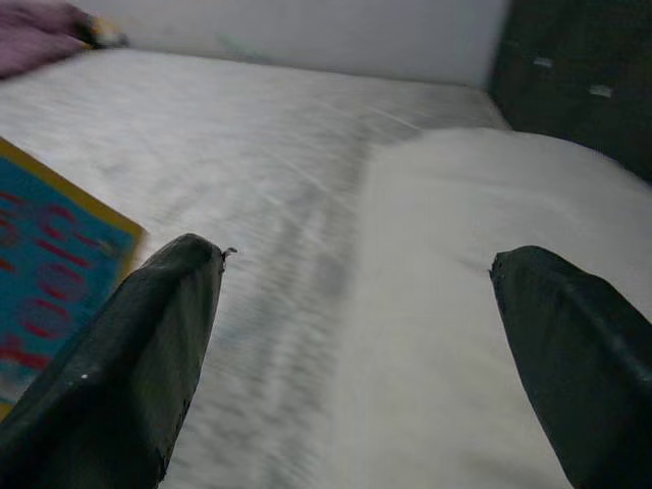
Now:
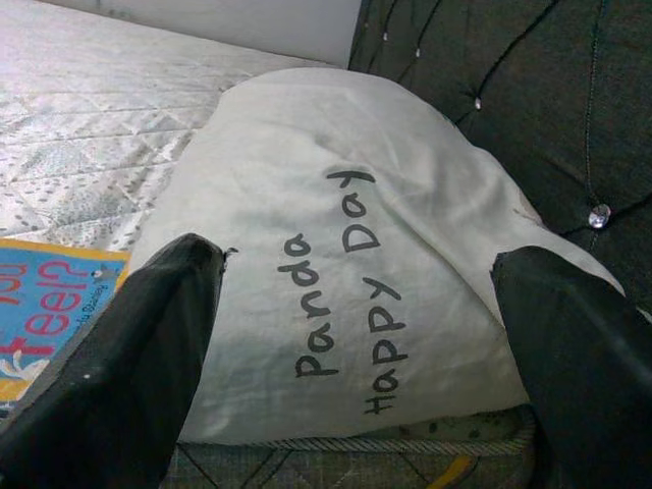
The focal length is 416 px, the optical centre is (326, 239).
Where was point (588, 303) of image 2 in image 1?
on the gripper
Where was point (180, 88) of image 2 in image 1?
[317, 140]
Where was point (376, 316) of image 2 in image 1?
out of view
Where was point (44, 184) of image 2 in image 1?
hidden
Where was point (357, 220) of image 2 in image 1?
out of view
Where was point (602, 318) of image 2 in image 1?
on the gripper
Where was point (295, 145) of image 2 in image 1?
hidden
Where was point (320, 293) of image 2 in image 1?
out of view
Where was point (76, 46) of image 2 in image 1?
[218, 100]
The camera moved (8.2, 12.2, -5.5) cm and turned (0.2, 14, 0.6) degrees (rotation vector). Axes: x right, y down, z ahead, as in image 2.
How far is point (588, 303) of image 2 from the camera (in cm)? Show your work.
In image 1: it moves with the camera, so can't triangulate
Depth ≈ 7.0 cm
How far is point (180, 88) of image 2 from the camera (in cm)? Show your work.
In image 1: (317, 140)
Lens distortion: small
With the camera's turn undone = (317, 140) rotated by (-0.2, -14, -0.6) degrees = (212, 139)
Disparity in y = 139 - 88 = 51 px
Pixels from centre = 139 - 239 = -100 px
Depth = (focal length * move down - pixels from centre * move ahead) / disparity = (416 * 12.2 - (-100) * (-5.5)) / 51 = (5075.2 - 550) / 51 = 4525.2 / 51 = 88.7 cm
